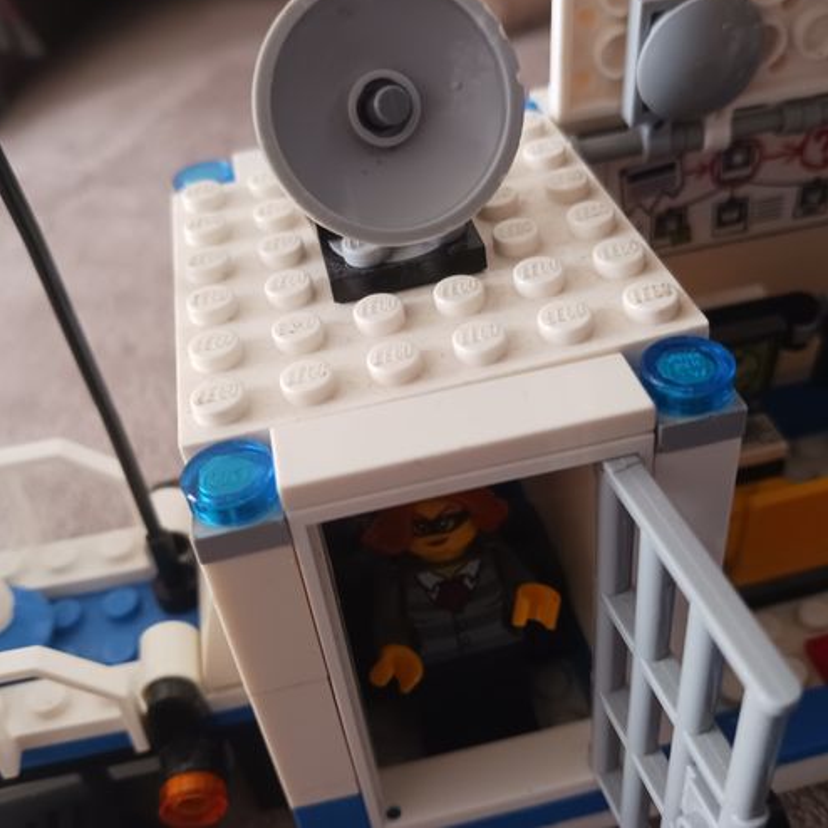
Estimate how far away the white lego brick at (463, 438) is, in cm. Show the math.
Opposite edges: (277, 481), (651, 402)
True size ≈ 3.3 cm
Apparent size = √((651 − 277)² + (481 − 402)²) = 382 px
Focal length ≈ 910 px
Depth = focal length × true size ÷ apparent size = 910 × 3.3 ÷ 382 = 7.9 cm
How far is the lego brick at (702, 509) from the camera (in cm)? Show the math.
Opposite edges: (738, 437), (719, 566)
True size ≈ 1.3 cm
Apparent size = √((738 − 719)² + (566 − 437)²) = 130 px
Depth = focal length × true size ÷ apparent size = 910 × 1.3 ÷ 130 = 9.1 cm
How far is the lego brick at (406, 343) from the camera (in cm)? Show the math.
Opposite edges: (178, 436), (701, 312)
True size ≈ 5.9 cm
Apparent size = √((701 − 178)² + (436 − 312)²) = 537 px
Depth = focal length × true size ÷ apparent size = 910 × 5.9 ÷ 537 = 10.0 cm
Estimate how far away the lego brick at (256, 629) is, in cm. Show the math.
Opposite edges: (246, 554), (284, 688)
True size ≈ 1.3 cm
Apparent size = √((284 − 246)² + (688 − 554)²) = 139 px
Depth = focal length × true size ÷ apparent size = 910 × 1.3 ÷ 139 = 8.5 cm
